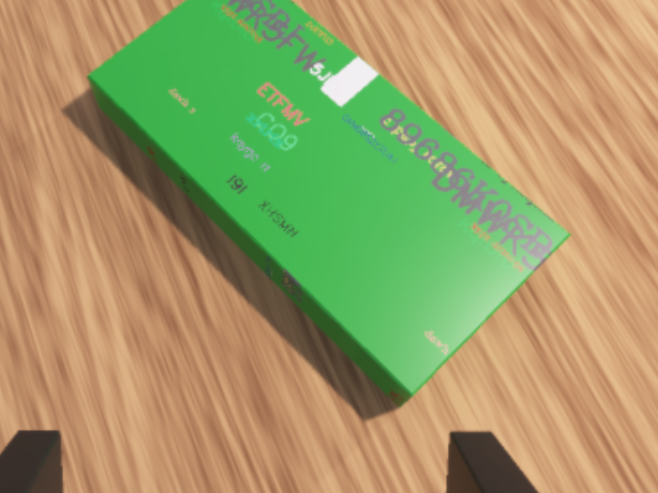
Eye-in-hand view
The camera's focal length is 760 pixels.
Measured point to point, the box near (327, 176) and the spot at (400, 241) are 36 millimetres apart.
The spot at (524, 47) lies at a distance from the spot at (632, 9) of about 52 millimetres.
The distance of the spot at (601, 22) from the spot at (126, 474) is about 270 millimetres.
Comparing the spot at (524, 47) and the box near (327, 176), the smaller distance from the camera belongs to the box near (327, 176).
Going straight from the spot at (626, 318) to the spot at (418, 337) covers 87 millimetres.
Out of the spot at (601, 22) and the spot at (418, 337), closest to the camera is the spot at (418, 337).
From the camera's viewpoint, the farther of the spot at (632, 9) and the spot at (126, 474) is the spot at (632, 9).
